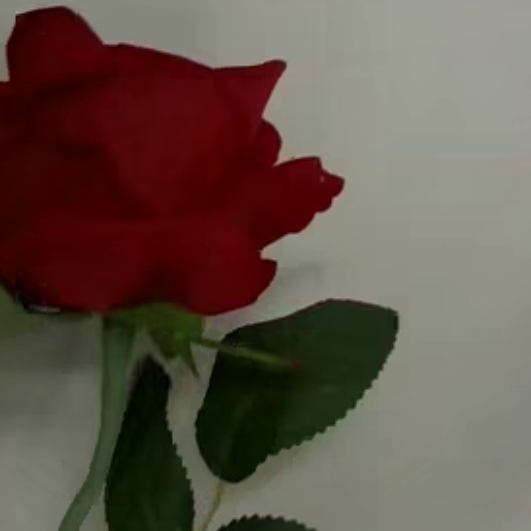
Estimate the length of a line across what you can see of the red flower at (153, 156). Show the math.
Physical span ≈ 5.4 cm
Endpoints: (116, 307), (178, 59)
Span in the image = √((178 − 116)² + (307 − 59)²) = 256 px
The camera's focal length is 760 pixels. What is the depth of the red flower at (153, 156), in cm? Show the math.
Distance = focal length × physical span ÷ span in the image = 760 × 5.4 ÷ 256 = 16.0 cm
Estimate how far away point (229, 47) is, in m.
0.228
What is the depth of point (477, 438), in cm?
26.5
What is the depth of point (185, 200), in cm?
15.8
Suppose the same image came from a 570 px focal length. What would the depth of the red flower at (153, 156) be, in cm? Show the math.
Distance = focal length × physical span ÷ span in the image = 570 × 5.4 ÷ 256 = 12.0 cm
